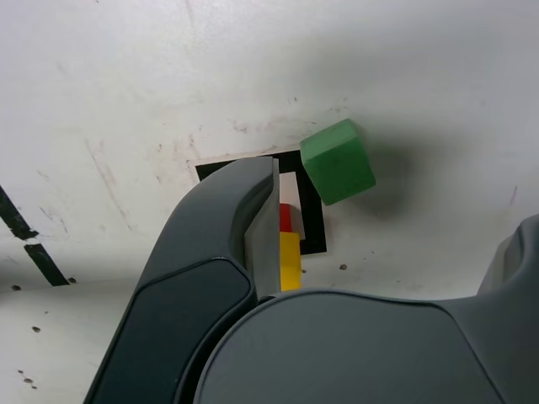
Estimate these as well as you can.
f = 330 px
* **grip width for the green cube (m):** 0.040
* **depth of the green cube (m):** 0.220
